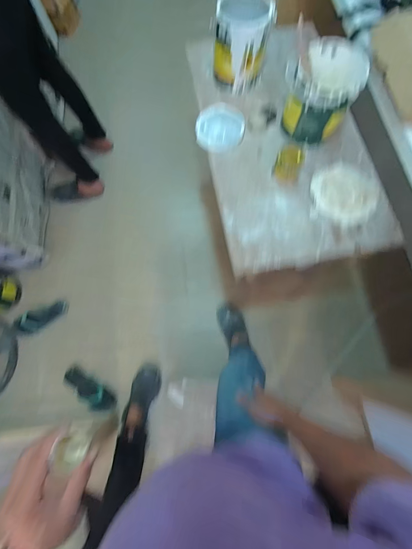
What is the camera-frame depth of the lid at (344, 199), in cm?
81.0
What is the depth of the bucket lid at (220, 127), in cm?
91.1
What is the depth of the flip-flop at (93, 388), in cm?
126.4
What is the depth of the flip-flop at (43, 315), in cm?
139.6
